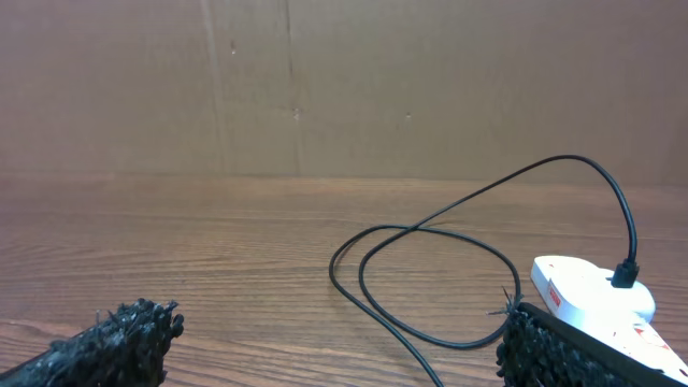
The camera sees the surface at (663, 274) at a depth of thirty-eight centimetres.
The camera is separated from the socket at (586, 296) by twenty-eight centimetres.
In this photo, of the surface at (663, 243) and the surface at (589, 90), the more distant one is the surface at (589, 90).
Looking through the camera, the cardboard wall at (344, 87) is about fifty-eight centimetres away.
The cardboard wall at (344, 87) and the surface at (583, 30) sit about thirty-six centimetres from each other.
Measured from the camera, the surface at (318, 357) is thirty centimetres away.
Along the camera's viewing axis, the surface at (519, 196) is fifty-five centimetres out.
